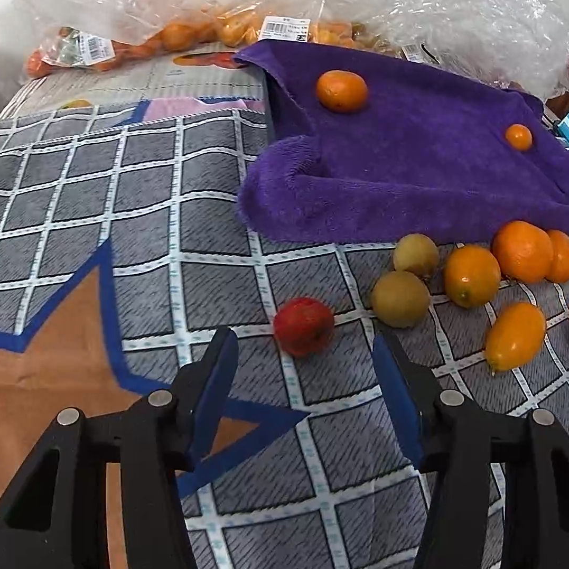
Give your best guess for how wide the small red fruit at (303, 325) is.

about 0.024 m

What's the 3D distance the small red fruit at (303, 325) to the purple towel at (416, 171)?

about 0.152 m

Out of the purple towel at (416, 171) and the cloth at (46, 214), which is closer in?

the cloth

